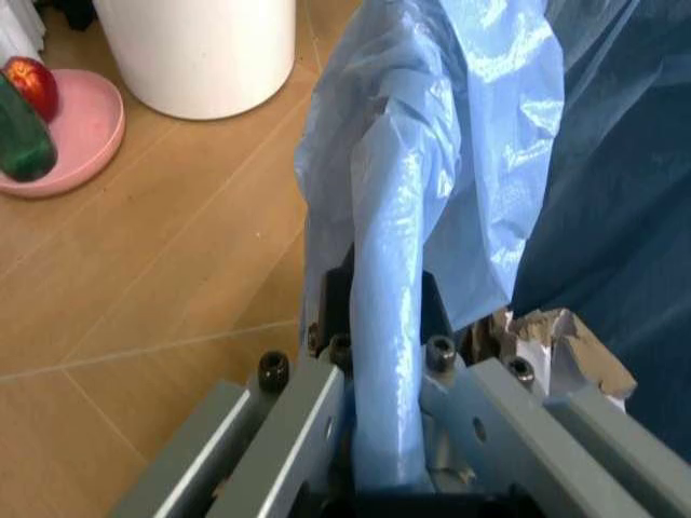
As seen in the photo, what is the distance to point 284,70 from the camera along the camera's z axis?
666 mm

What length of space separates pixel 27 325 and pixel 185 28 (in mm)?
368

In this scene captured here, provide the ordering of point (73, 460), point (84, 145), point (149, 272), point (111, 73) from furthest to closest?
point (111, 73)
point (84, 145)
point (149, 272)
point (73, 460)

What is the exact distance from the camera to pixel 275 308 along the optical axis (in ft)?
1.581

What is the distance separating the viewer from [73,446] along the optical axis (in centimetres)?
38.5

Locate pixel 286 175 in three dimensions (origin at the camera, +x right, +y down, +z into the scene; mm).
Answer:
(-92, -109, 588)

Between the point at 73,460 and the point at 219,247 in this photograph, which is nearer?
the point at 73,460

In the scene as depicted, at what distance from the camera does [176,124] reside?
61.1cm

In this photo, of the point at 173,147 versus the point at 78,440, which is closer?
the point at 78,440

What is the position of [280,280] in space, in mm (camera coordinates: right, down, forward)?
(-88, 20, 502)

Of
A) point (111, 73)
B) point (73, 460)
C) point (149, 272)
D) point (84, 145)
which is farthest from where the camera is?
point (111, 73)

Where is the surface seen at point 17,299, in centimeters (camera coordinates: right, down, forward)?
(-42.1, 3.7, 44.9)

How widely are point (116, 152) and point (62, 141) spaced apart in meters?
0.083

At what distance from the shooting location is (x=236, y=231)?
1.738ft

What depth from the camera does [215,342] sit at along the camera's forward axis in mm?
452

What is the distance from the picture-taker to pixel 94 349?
432mm

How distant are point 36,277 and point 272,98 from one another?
427mm

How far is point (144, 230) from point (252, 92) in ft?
0.842

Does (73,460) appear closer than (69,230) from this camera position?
Yes

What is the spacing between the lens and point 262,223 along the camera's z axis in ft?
1.773

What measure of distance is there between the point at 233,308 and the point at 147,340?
110mm

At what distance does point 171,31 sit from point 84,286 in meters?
0.300

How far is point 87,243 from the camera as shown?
494 millimetres
